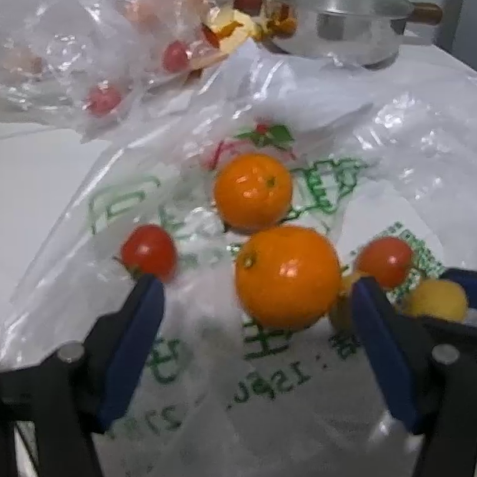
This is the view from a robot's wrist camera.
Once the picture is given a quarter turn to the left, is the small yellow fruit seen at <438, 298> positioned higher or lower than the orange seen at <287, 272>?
higher
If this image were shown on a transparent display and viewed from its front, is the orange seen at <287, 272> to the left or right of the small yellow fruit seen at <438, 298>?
left
